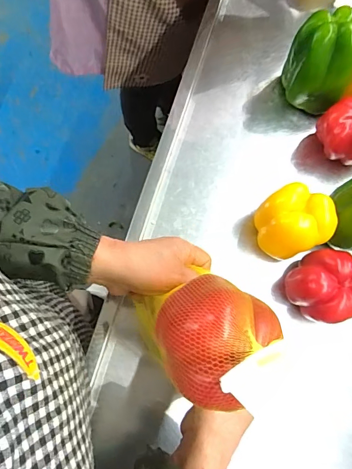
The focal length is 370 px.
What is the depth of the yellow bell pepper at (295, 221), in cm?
47.9
